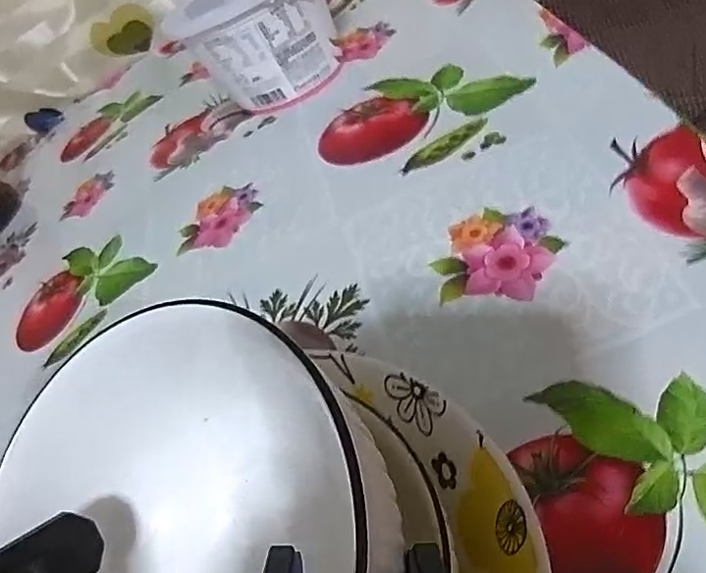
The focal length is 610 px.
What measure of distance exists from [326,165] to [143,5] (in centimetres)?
39.1

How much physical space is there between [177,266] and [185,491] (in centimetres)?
21.4

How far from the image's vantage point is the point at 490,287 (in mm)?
247

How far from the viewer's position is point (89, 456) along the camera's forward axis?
5.93 inches

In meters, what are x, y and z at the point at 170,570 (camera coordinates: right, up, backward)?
(-0.051, -0.076, -0.146)

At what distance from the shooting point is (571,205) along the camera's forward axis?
0.846 ft

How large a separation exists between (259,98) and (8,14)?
0.356 metres

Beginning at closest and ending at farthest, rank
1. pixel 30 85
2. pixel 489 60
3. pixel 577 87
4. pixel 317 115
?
pixel 577 87, pixel 489 60, pixel 317 115, pixel 30 85

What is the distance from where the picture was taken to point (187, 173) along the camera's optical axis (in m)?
0.412

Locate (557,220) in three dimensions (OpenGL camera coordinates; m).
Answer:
(0.089, 0.032, -0.256)

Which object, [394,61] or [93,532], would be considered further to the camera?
[394,61]

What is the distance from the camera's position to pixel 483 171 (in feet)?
0.962

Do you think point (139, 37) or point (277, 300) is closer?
point (277, 300)

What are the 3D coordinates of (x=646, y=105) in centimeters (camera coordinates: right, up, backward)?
(14.4, 9.7, -26.9)

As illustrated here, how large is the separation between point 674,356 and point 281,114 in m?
0.306

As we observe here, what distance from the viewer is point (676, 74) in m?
0.502

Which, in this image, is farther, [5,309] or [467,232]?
[5,309]

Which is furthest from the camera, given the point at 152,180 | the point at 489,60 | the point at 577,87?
the point at 152,180

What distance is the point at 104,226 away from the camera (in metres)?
0.419

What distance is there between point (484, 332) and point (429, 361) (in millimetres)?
25

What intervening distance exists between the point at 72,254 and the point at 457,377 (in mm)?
316

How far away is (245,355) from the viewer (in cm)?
13.9

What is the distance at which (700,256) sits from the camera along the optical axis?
0.710 ft
